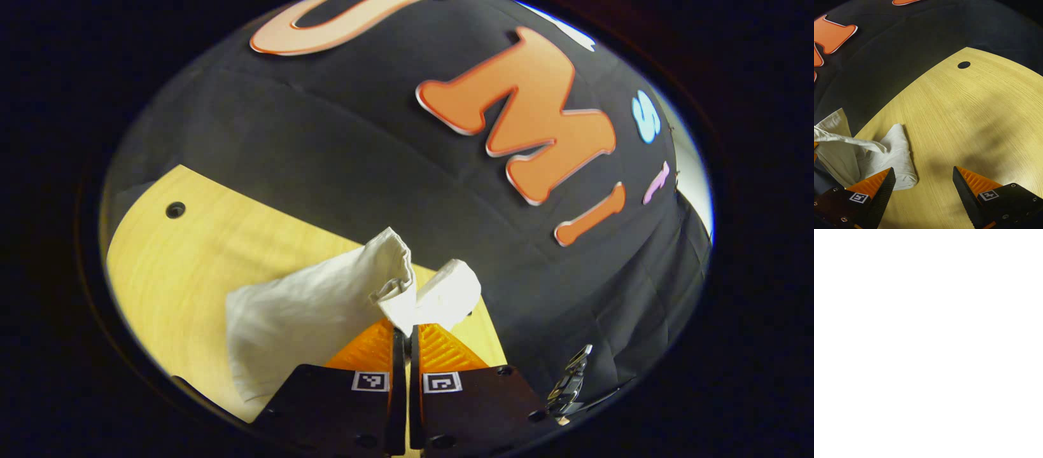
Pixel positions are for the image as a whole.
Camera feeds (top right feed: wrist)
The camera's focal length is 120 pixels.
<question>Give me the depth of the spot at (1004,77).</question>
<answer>Its depth is about 25.0 centimeters.</answer>
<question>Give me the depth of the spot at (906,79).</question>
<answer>Its depth is about 49.4 centimeters.</answer>
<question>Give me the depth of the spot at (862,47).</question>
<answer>Its depth is about 27.9 centimeters.</answer>
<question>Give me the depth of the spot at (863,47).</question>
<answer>Its depth is about 28.2 centimeters.</answer>
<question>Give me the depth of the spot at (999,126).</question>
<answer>Its depth is about 20.4 centimeters.</answer>
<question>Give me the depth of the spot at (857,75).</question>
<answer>Its depth is about 36.1 centimeters.</answer>
